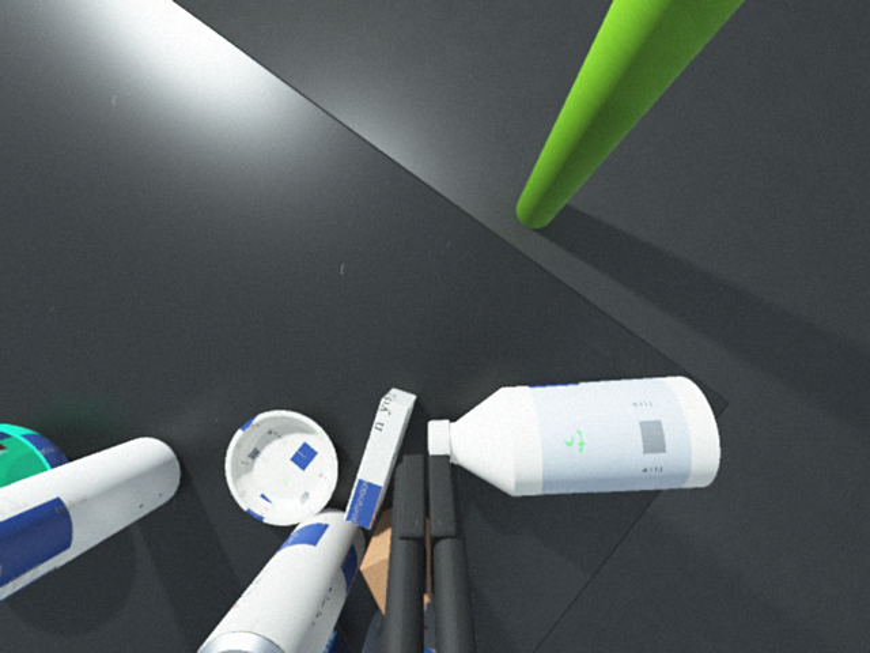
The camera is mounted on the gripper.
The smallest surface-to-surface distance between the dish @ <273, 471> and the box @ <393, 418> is 17mm.
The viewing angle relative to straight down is 4 degrees.
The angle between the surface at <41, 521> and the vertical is 0 degrees.
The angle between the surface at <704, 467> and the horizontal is 22 degrees.
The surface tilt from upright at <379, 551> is 1 degree.
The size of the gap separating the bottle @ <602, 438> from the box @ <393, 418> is 15mm.
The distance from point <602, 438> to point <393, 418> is 126mm.
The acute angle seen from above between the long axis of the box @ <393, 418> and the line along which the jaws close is 71 degrees.
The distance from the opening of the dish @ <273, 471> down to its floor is 12mm.
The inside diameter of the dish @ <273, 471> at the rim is 76mm.
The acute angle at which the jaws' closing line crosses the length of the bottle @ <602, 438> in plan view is 3 degrees.
